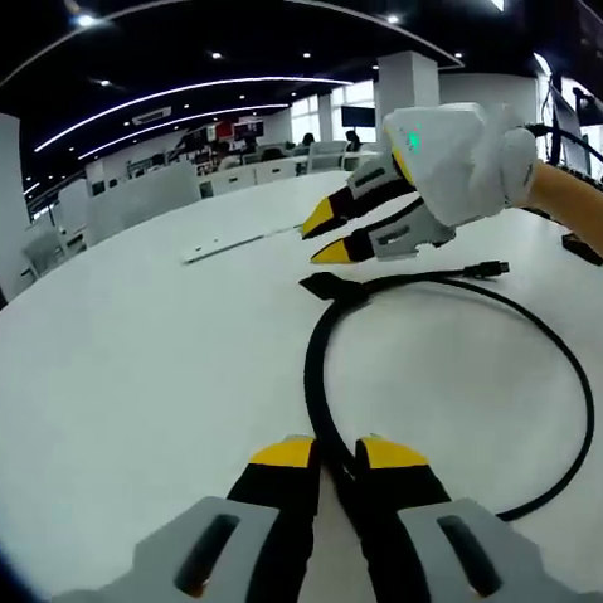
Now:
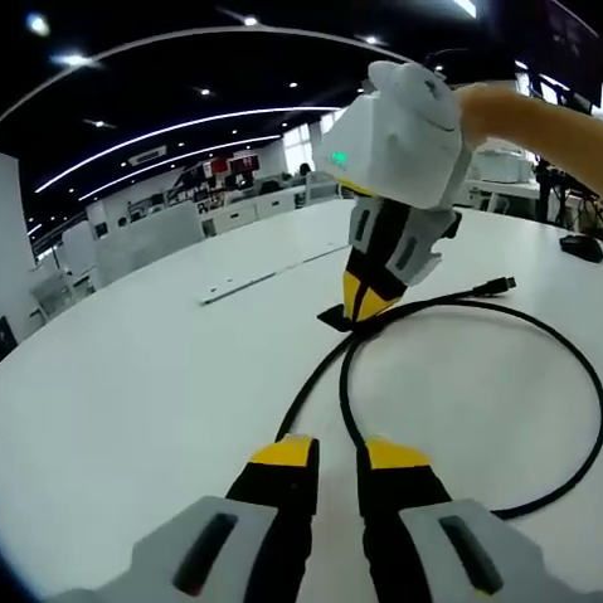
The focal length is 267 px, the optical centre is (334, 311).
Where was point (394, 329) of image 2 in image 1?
[379, 301]
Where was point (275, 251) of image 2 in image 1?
[267, 215]
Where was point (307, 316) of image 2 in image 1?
[288, 281]
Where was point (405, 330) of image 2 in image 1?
[391, 304]
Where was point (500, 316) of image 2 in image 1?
[490, 301]
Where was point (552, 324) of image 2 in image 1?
[542, 317]
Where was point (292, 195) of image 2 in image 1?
[294, 164]
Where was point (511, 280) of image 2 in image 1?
[505, 265]
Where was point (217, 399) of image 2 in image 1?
[186, 360]
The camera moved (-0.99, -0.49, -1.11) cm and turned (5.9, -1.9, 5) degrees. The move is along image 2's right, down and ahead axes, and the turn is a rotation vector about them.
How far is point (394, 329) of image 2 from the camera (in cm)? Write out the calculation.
In image 1: (379, 301)
Lens distortion: small
Corrected for the turn = (379, 301) rotated by (-5.9, 1.9, -5) degrees = (388, 324)
Disparity in x = 388 − 394 = -6 px, too small to triangulate
Estimated depth ≈ 24.1 cm
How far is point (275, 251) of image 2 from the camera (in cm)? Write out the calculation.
In image 1: (267, 215)
Lens distortion: too large to triangulate
Estimated depth ≈ 53.3 cm
